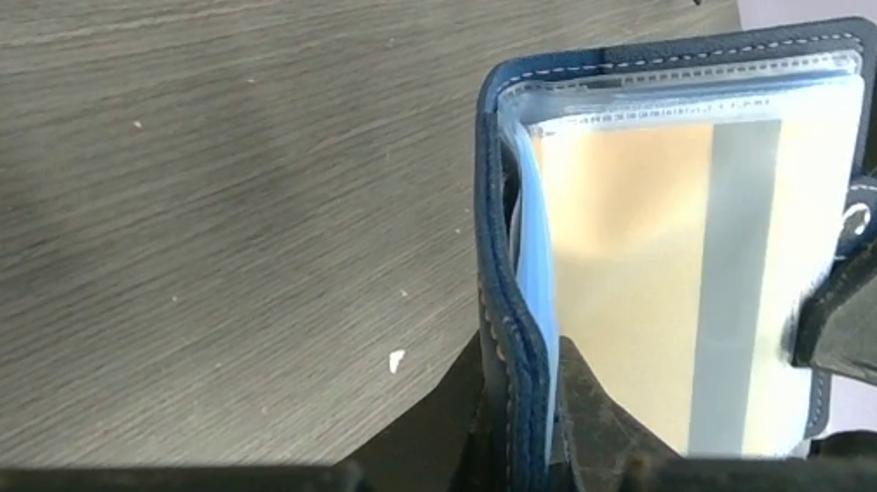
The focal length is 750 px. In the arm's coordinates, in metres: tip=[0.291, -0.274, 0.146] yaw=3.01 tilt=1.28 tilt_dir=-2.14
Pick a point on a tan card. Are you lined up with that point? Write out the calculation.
Tan card: at (630, 266)
Going straight down, the gripper lands at: (159, 356)
Offset right in the image ≈ 0.011 m
Offset up in the image ≈ 0.015 m
Image right, in the arm's axes = (cos(yaw), sin(yaw)) = (cos(3.01), sin(3.01)) = (-0.991, 0.131)
Image up, in the arm's axes = (-sin(yaw), cos(yaw)) = (-0.131, -0.991)
Move = offset right × image right + offset up × image up = 0.011 × (-0.991, 0.131) + 0.015 × (-0.131, -0.991) = (-0.013, -0.013) m
Goal = tip + move = (0.291, -0.274) + (-0.013, -0.013) = (0.278, -0.287) m
Distance to move = √((-0.013)² + (-0.013)²) = 0.018 m
Lined up (within 0.02 m)? 0.018 < 0.02, so yes
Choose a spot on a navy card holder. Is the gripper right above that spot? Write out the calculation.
Navy card holder: at (498, 233)
Going straight down, the gripper lands at: (159, 356)
Offset right in the image ≈ -0.034 m (as if seen from straight overhead; perspective puts the point's pixel right of the landing spot)
Offset up in the image ≈ 0.014 m
Image right, in the arm's axes = (cos(yaw), sin(yaw)) = (cos(3.01), sin(3.01)) = (-0.991, 0.131)
Image up, in the arm's axes = (-sin(yaw), cos(yaw)) = (-0.131, -0.991)
Move = offset right × image right + offset up × image up = -0.034 × (-0.991, 0.131) + 0.014 × (-0.131, -0.991) = (0.032, -0.018) m
Goal = tip + move = (0.291, -0.274) + (0.032, -0.018) = (0.323, -0.292) m
Distance to move = √(0.032² + (-0.018)²) = 0.037 m
Lined up (within 0.02 m)? 0.037 ≥ 0.02, so no
